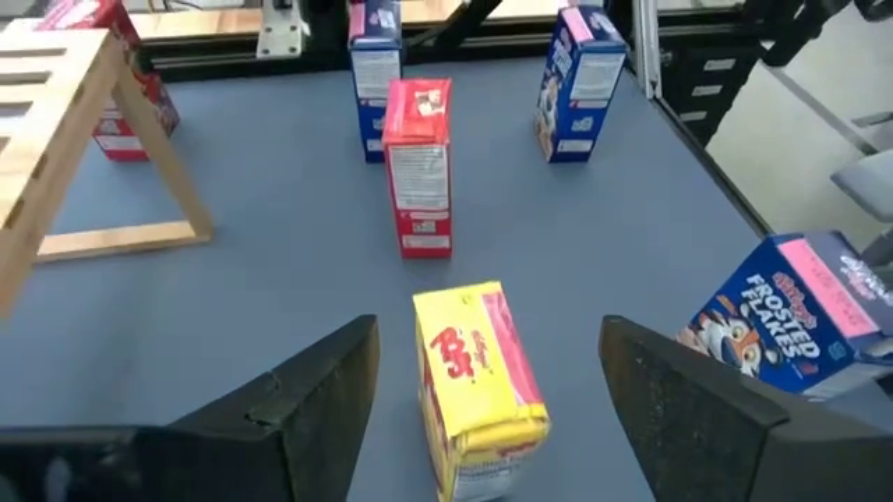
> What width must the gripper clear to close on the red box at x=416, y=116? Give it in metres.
~0.040 metres
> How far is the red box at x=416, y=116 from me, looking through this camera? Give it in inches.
~11.2 inches
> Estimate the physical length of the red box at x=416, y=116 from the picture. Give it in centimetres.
~13.2 centimetres
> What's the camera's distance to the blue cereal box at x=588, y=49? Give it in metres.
~0.358 metres
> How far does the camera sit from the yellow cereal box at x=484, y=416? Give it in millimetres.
~169 millimetres
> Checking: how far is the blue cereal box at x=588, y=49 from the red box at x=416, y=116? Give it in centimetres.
~16.8 centimetres
